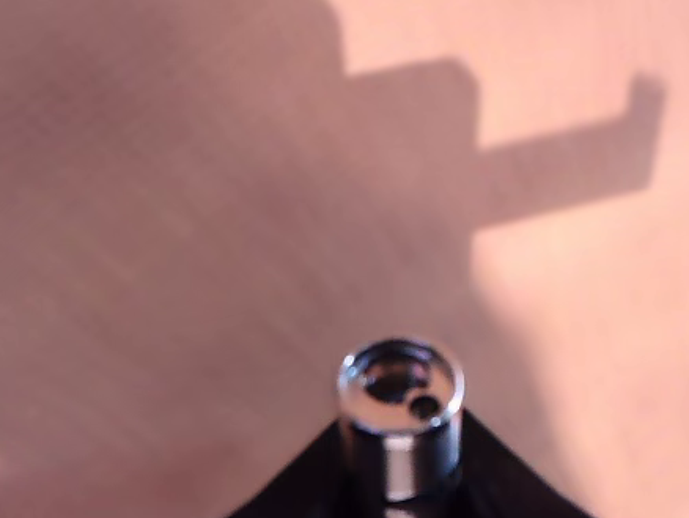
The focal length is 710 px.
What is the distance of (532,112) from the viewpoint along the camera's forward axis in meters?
0.14

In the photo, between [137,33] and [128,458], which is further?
[128,458]

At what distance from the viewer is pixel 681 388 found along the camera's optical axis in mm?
168

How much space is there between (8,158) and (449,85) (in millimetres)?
76

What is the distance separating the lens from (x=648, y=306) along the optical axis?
0.517 feet

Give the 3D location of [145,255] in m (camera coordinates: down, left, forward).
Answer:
(-0.001, 0.036, 0.132)

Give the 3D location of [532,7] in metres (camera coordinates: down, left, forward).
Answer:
(-0.046, -0.034, 0.129)

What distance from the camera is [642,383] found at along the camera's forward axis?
0.541ft

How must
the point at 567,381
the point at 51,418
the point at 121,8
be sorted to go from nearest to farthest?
1. the point at 121,8
2. the point at 51,418
3. the point at 567,381

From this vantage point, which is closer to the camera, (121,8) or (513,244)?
(121,8)

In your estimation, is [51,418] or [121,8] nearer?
[121,8]

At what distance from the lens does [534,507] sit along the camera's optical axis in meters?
0.09

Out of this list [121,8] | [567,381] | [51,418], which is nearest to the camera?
[121,8]

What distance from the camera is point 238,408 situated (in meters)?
0.15

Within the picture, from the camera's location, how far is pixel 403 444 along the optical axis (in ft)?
0.28

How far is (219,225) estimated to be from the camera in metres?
0.13

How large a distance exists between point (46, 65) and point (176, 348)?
55 millimetres

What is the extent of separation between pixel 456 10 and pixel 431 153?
26mm

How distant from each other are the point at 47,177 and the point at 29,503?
67 mm

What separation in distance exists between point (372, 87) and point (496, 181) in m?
0.03

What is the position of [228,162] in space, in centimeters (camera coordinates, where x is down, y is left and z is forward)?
(-1.7, 2.0, 12.9)

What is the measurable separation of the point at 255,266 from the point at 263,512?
0.06 m

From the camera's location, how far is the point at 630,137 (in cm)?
14.2
